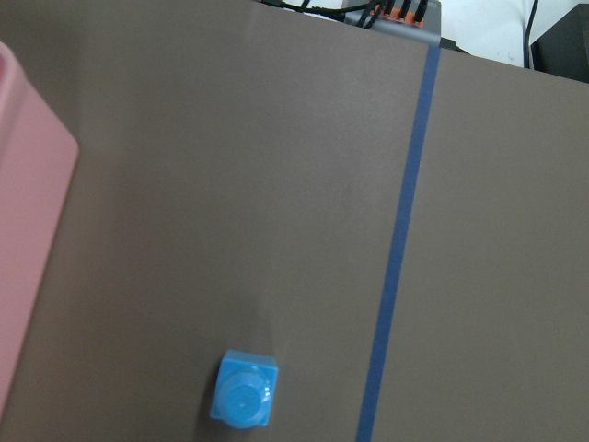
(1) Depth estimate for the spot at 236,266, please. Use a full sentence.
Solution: The depth of the spot at 236,266 is 0.281 m.
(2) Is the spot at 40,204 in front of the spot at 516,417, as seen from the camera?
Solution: yes
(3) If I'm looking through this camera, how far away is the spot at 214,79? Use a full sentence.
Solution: The z-distance from the camera to the spot at 214,79 is 0.300 m.
